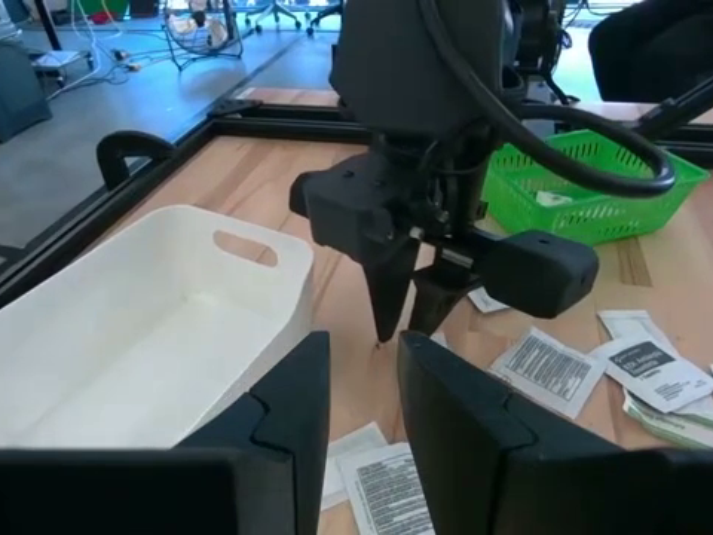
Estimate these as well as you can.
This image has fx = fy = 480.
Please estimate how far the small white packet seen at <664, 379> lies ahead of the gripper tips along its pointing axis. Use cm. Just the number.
16.4
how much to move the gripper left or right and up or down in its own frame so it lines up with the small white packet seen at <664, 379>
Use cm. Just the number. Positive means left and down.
-20.6, 11.1
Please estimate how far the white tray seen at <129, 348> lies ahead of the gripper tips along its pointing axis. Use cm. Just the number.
21.8
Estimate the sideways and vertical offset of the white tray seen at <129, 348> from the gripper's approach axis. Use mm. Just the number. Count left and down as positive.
154, 119
